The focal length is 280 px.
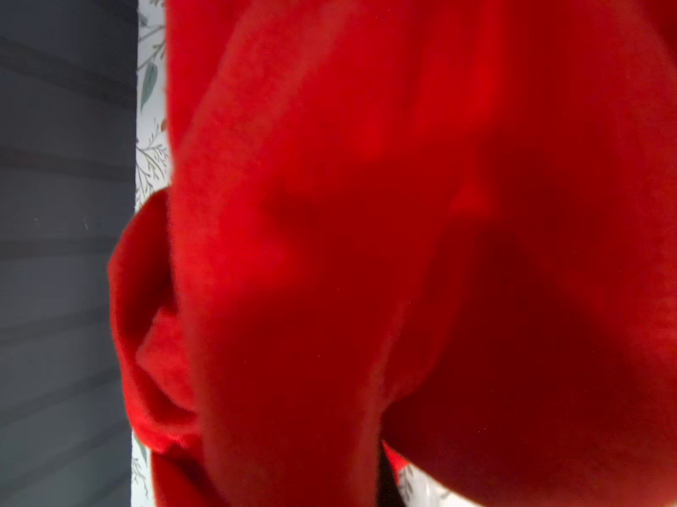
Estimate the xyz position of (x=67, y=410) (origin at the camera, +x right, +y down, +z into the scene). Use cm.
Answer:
(-22.4, 12.1, 23.5)

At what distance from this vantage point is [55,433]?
23.1 centimetres

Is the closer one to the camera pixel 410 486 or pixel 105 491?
pixel 410 486

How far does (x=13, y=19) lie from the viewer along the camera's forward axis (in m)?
0.176

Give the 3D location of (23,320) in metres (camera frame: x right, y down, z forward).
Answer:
(-0.224, 0.044, 0.202)

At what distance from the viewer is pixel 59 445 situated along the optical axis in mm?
234

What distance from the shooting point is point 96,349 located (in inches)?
9.71

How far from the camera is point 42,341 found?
21.4 centimetres

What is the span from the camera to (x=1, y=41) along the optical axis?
0.569 feet

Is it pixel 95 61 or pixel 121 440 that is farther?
pixel 121 440

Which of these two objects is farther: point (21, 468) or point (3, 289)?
point (21, 468)

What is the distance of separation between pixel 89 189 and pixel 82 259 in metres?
0.053

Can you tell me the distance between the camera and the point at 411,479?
0.433 feet

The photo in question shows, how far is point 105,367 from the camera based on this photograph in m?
0.255

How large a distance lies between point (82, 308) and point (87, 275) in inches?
0.99

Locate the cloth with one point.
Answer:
(372, 220)

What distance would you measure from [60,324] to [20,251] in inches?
2.33
